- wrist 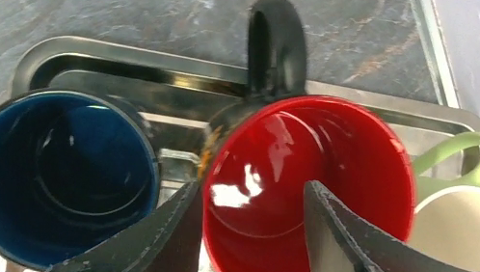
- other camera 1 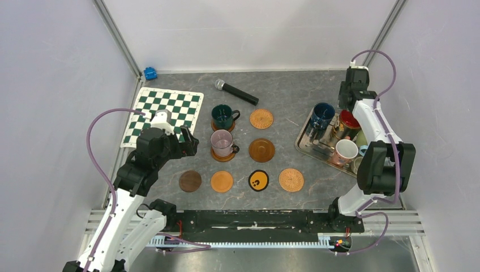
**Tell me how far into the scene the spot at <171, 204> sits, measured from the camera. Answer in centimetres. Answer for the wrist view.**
Approximately 11.8 cm.

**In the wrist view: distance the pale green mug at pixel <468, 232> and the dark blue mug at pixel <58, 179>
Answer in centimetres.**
Approximately 25.5 cm.

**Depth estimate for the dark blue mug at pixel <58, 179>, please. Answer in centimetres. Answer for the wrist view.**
Approximately 27.0 cm.

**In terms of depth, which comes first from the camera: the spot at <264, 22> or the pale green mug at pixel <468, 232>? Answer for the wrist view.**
The spot at <264, 22>.

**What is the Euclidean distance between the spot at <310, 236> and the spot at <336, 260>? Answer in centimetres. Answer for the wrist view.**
Approximately 3.8 cm.

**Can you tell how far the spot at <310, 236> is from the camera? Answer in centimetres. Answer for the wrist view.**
Approximately 12.4 cm.

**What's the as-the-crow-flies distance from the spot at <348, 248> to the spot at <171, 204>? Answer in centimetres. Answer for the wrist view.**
Approximately 5.4 cm.

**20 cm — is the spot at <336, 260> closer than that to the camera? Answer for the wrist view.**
Yes.

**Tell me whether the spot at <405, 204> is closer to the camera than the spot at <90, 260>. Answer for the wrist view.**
No.

